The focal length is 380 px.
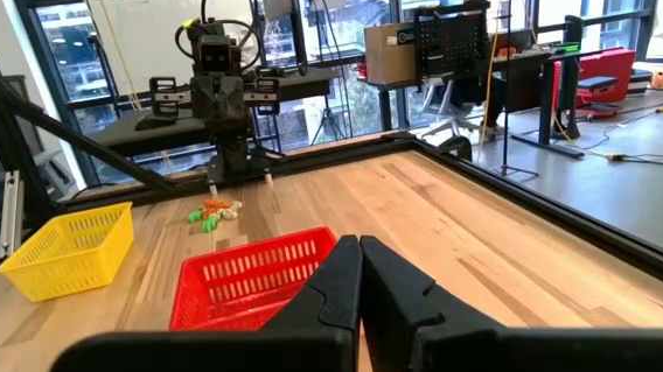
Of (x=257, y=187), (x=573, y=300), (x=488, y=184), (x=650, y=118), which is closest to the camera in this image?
(x=573, y=300)

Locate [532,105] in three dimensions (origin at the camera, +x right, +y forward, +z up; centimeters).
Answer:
(178.1, 335.3, 71.3)

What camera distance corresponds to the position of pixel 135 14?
9.108 feet

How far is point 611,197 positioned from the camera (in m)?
2.289

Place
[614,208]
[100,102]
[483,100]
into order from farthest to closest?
[100,102] → [483,100] → [614,208]

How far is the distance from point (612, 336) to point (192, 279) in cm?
37.6

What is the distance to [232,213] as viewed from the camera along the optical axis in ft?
1.991

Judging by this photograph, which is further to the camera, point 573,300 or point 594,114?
point 594,114

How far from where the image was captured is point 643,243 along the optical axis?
37.9 cm

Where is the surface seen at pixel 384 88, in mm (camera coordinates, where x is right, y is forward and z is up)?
(348, 2493, 645)

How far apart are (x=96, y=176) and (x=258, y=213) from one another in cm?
333.6

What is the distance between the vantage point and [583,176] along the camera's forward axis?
2626 millimetres

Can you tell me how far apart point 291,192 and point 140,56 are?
2783mm

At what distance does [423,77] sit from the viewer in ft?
7.870

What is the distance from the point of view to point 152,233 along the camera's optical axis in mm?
584

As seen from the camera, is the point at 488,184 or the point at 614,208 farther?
the point at 614,208

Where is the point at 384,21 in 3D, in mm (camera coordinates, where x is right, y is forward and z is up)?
(499, 3568, 1554)

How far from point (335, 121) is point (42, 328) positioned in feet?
10.950

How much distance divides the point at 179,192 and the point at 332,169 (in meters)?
0.301

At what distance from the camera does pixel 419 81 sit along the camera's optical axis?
7.969ft

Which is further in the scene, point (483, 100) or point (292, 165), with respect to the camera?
point (483, 100)

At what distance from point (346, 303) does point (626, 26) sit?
19.706ft

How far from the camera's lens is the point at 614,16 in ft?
14.557
